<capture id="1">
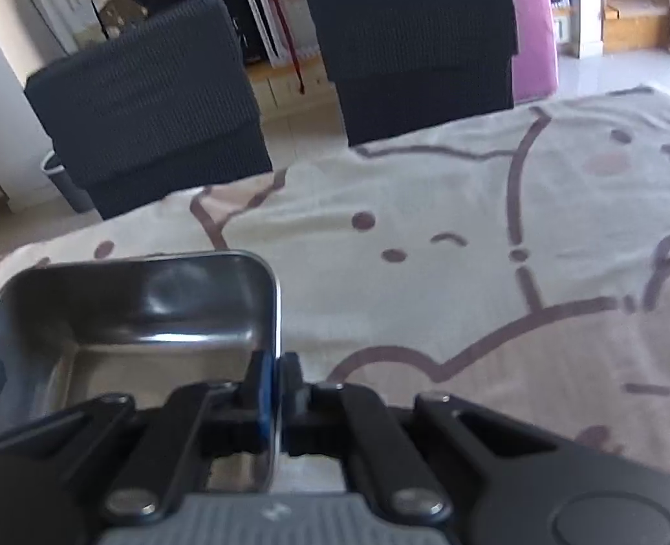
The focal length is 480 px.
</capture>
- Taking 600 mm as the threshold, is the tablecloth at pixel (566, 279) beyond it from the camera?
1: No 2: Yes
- 1
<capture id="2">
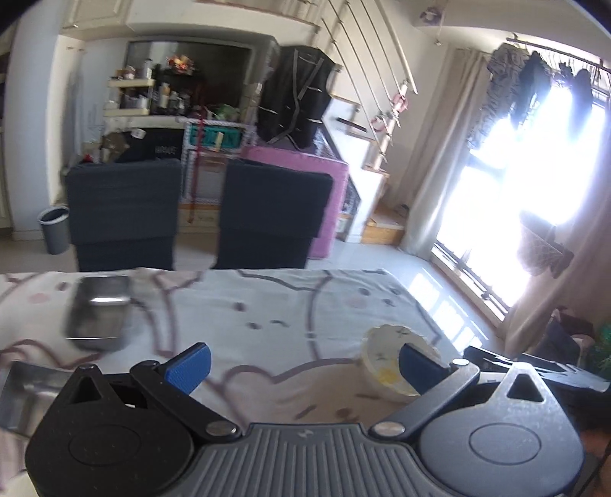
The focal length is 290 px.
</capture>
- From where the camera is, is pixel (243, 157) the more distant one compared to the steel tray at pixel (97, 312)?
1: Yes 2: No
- 1
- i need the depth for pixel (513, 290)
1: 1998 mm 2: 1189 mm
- 1
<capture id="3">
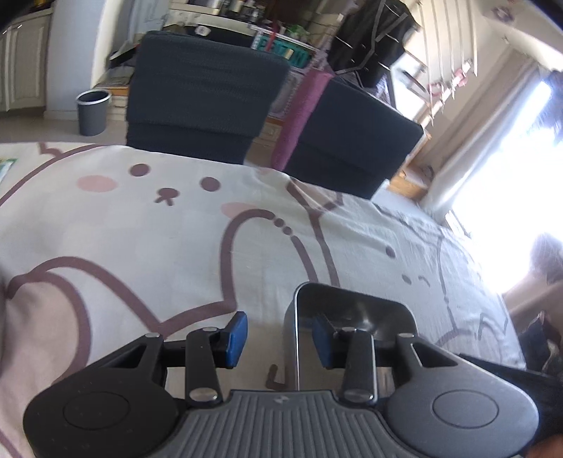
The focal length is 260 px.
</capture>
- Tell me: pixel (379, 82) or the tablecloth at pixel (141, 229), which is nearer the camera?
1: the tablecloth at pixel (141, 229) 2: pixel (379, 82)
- 1
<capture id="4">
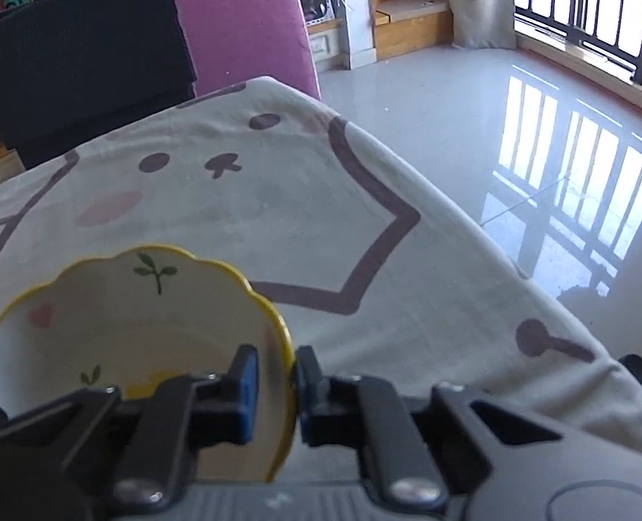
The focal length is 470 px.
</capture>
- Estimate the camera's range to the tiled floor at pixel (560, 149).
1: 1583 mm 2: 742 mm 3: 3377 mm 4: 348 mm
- 1
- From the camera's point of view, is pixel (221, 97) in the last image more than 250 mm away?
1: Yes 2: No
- 1
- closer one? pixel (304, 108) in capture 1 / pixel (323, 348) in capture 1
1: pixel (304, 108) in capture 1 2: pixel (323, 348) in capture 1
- 2
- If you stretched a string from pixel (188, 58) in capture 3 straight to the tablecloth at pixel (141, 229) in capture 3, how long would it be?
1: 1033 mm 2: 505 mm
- 2
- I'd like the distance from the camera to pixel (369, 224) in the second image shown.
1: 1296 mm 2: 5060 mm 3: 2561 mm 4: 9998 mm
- 3
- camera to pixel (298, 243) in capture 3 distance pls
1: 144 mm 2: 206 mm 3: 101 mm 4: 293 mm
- 4
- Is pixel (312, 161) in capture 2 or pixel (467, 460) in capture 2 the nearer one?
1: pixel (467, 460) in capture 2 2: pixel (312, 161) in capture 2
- 1
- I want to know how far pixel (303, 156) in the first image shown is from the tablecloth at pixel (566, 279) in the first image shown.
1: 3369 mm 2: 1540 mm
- 2
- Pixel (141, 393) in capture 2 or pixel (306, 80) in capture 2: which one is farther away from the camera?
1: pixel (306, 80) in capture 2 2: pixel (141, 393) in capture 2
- 1
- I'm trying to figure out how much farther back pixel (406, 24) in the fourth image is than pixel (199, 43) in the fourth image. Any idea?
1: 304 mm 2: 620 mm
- 2
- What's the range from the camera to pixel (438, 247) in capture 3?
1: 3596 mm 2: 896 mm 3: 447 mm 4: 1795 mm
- 3
